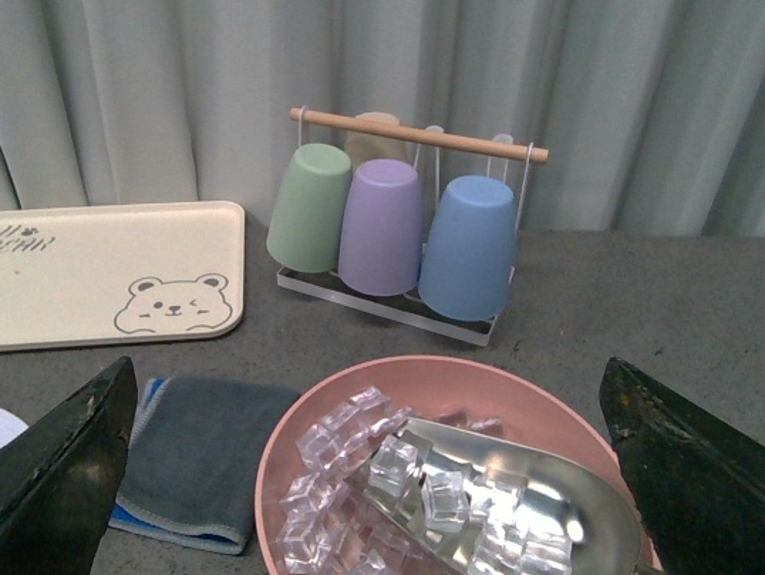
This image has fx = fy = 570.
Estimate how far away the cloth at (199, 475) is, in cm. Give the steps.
Physical size ≈ 13.0 cm
Opposite edges: (182, 544), (223, 380)
Apparent size = √((223 - 182)² + (544 - 380)²) = 169 px
Distance from the camera = focal length · physical size / apparent size = 570 · 13.0 / 169 = 43.8 cm
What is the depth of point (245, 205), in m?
0.75
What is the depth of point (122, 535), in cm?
37.5
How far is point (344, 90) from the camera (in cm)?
68.1
